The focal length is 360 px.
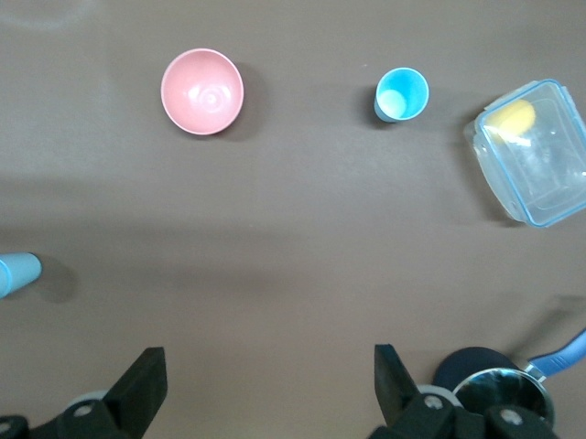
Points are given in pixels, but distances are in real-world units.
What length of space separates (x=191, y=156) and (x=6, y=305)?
465mm

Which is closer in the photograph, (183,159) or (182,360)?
(183,159)

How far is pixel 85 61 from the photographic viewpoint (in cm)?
61.1

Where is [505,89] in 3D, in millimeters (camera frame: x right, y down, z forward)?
(350, -219, 583)

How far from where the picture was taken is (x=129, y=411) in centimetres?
11.6

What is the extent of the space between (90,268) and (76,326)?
0.121m

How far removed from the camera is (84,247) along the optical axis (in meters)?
0.651

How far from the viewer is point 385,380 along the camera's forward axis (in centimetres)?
13.0

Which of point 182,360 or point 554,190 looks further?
point 182,360

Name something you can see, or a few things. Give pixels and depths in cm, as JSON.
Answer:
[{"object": "black pot", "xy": [503, 388], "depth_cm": 58.0}]

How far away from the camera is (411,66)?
587 millimetres

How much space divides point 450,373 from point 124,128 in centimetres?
70.6

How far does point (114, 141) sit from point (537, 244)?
763mm

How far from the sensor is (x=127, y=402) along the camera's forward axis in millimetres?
115

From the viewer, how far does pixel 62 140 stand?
62.9 centimetres

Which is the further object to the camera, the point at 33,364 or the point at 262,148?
the point at 33,364

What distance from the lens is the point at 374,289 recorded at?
63.4 centimetres

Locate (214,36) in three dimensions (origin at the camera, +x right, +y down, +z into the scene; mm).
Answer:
(-136, -314, 596)
